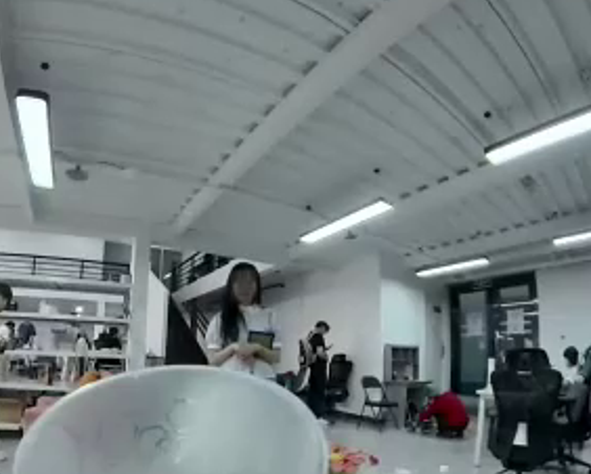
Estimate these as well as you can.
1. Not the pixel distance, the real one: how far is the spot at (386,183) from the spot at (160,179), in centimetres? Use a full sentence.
The distance separating the spot at (386,183) and the spot at (160,179) is roughly 250.2cm.
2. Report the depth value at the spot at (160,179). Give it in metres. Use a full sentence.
The distance from the camera to the spot at (160,179) is 3.382m.
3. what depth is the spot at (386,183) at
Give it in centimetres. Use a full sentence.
The spot at (386,183) is at a depth of 384.2cm.
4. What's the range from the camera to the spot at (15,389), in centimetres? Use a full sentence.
Relative to the camera, the spot at (15,389) sits at a depth of 215.3cm.
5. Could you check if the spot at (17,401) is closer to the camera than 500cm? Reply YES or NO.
YES
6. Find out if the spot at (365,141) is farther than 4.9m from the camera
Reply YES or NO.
NO
